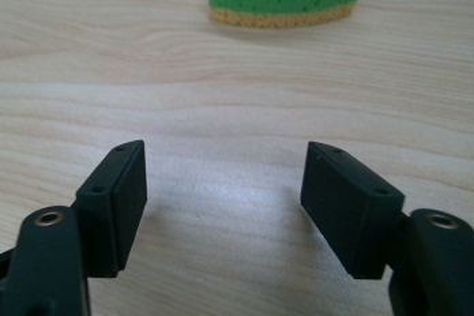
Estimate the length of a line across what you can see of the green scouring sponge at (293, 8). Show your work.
Real size: about 7.6 cm
Endpoints: (210, 8), (352, 8)
Size in pixels = 352 - 210 = 142 px
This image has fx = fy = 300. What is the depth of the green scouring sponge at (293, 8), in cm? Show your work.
Distance = focal length * real size / size in pixels = 300 * 7.6 / 142 = 16.1 cm
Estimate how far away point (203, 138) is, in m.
0.128
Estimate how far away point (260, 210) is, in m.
0.112
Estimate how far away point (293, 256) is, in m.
0.103
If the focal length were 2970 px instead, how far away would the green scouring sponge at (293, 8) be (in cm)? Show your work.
Distance = focal length * real size / size in pixels = 2970 * 7.6 / 142 = 159.0 cm
